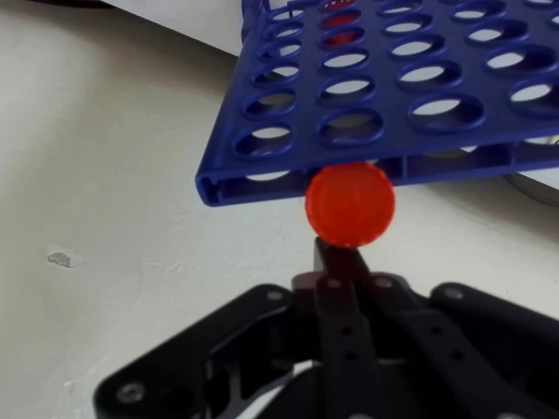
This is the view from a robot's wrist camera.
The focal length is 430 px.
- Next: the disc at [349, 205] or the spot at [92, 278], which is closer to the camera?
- the disc at [349, 205]
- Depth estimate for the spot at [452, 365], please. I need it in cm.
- 8.7 cm
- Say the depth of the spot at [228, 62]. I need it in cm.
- 47.6 cm
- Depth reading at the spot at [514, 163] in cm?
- 14.9 cm
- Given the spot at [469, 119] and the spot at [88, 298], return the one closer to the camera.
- the spot at [469, 119]
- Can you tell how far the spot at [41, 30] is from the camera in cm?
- 37.7 cm
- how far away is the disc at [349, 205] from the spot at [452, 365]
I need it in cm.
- 7.4 cm
